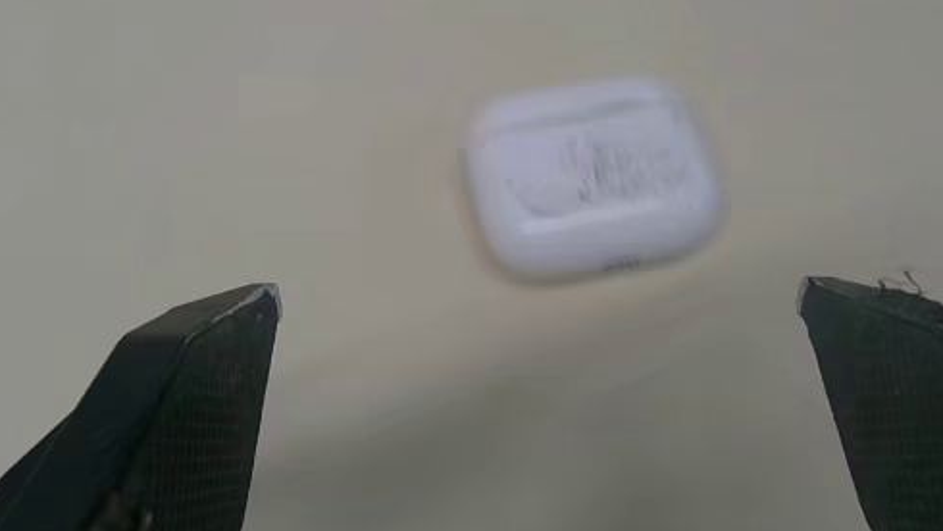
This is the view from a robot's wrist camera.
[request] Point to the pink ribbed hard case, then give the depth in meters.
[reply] no pink ribbed hard case in this image
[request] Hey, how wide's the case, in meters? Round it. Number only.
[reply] 0.05
